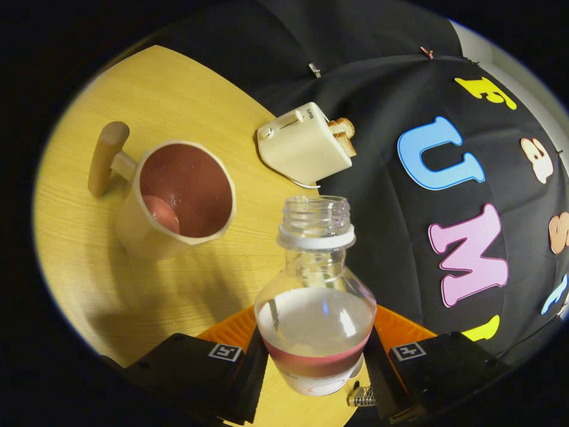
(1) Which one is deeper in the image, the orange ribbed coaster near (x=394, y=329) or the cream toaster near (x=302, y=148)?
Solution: the cream toaster
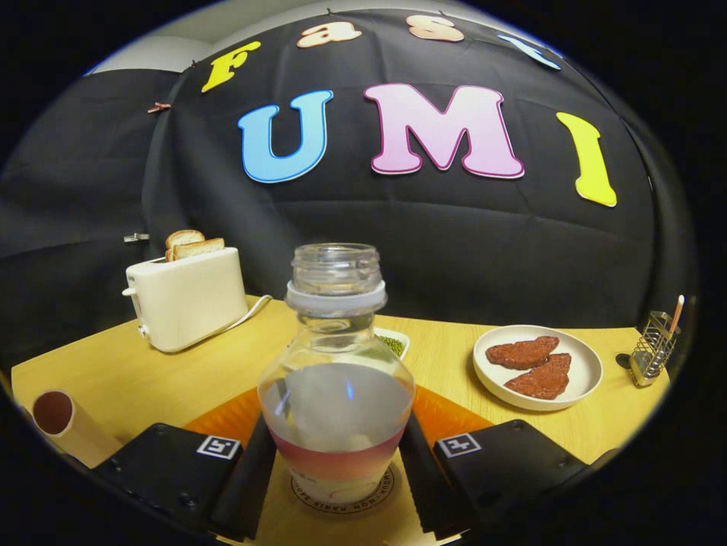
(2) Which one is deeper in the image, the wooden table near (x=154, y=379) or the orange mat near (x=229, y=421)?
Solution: the wooden table
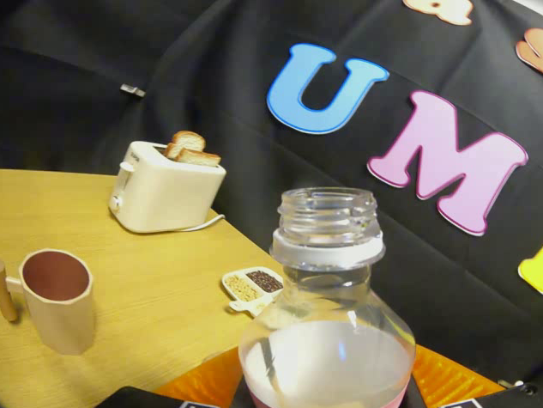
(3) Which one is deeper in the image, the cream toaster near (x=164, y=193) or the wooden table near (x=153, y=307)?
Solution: the cream toaster
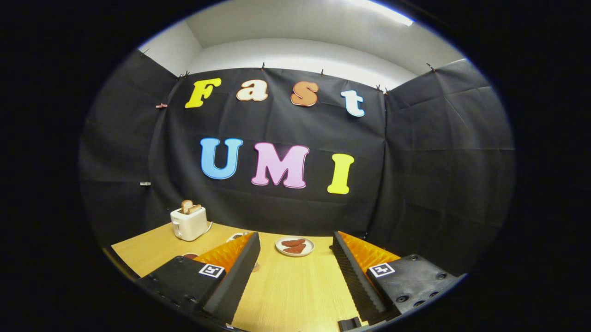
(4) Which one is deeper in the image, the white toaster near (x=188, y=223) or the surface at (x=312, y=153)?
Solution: the surface at (x=312, y=153)
